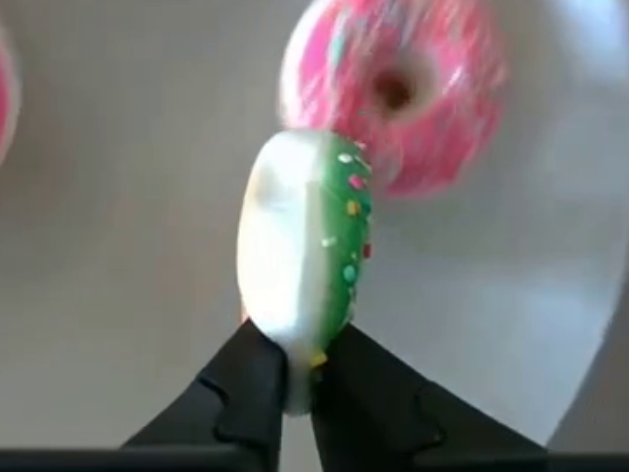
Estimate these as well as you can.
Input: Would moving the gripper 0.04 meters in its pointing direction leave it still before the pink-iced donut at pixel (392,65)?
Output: no
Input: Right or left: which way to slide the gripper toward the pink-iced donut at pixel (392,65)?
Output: right
